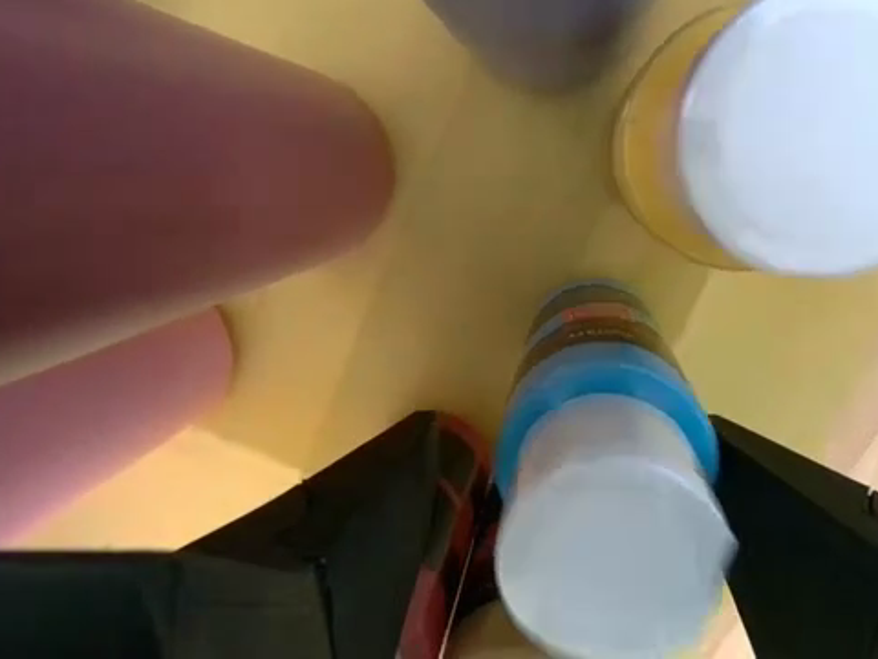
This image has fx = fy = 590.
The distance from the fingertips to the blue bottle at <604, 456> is 0.05 metres.
